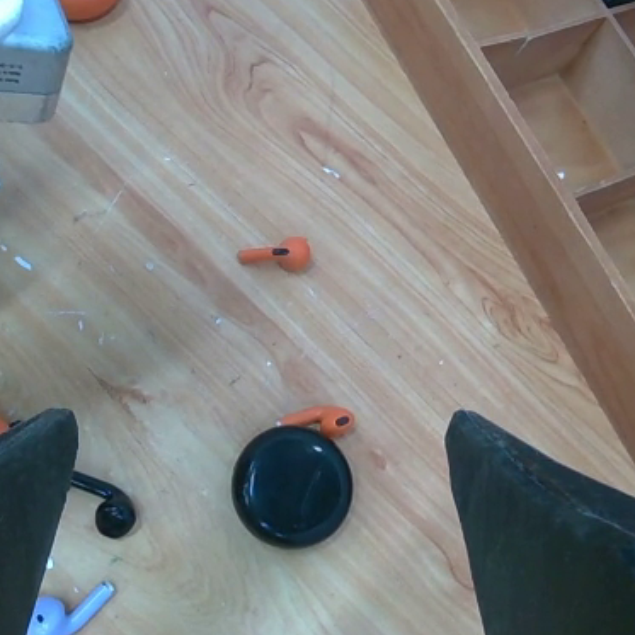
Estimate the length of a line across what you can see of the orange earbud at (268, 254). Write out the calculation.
Actual span ≈ 3.3 cm
Edges: (239, 254), (310, 254)
Span in pixels = 310 - 239 = 71 px
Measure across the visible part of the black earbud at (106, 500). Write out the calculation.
Actual span ≈ 2.5 cm
Edges: (94, 479), (125, 534)
Span in pixels = sqrt((125 - 94)^2 + (534 - 479)^2) = 63 px
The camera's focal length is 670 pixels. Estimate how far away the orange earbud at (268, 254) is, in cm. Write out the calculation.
Depth = focal length * actual span / span in pixels = 670 * 3.3 / 71 = 31.1 cm
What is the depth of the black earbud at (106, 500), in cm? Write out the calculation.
Depth = focal length * actual span / span in pixels = 670 * 2.5 / 63 = 26.6 cm
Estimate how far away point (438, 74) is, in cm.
33.5
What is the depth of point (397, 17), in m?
0.348
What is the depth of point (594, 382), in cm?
31.8
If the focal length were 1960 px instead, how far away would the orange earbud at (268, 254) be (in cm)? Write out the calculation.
Depth = focal length * actual span / span in pixels = 1960 * 3.3 / 71 = 91.1 cm
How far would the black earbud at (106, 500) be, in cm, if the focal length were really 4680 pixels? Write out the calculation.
Depth = focal length * actual span / span in pixels = 4680 * 2.5 / 63 = 185.7 cm
